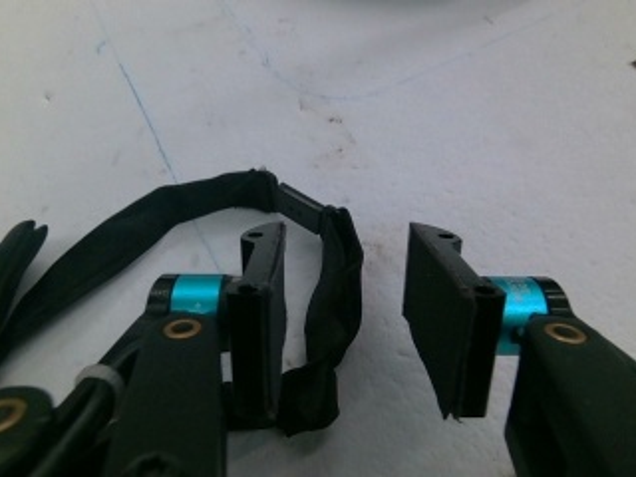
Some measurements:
Looking at this photo, would you say the point at <611, 317> is nearer to the camera than the point at <169, 146>?
yes

What's the range from the camera to the point at <12, 231> (cm)? Leave out the unit.
12.1

Is the point at <158, 161> nearer than 9.5cm to the camera or not?
no

Tell me how far into the scene the point at <489, 247> sits, measured from the camera. In cm, please. Leave out the unit.
12.6

Roughly how far is the point at <489, 247> from the point at <169, 146> in the actual scene (cm)? Leave out the unit.
11.1

Estimate the distance from the camera to the point at <279, 424>. In cm, please. Leave out the unit.
10.0

Let me know the depth of the point at <577, 223>. In cm, please. Leave out the unit.
12.9

